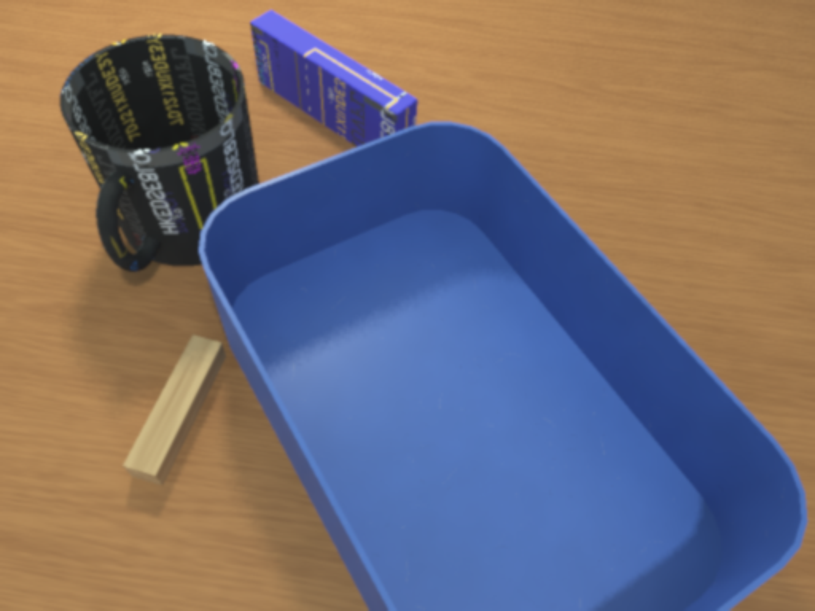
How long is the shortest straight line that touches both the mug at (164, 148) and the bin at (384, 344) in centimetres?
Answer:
2 cm.
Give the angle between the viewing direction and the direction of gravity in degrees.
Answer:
33°.
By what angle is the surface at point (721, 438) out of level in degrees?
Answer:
90°.
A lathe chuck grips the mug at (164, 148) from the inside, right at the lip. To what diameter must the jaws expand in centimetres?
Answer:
9 cm.
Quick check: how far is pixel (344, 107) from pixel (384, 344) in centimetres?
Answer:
17 cm.
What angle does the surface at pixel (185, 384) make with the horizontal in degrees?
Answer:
0°.
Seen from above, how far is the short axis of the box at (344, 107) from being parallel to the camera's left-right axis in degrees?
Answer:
54°.
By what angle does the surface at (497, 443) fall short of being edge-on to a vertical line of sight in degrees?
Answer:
90°.
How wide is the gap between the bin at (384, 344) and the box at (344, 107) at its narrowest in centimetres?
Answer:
4 cm.
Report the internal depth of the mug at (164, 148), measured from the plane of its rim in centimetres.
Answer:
9 cm.
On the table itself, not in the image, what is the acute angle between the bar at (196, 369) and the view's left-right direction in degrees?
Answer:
74°.
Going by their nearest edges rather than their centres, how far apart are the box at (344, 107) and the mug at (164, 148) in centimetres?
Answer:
7 cm.
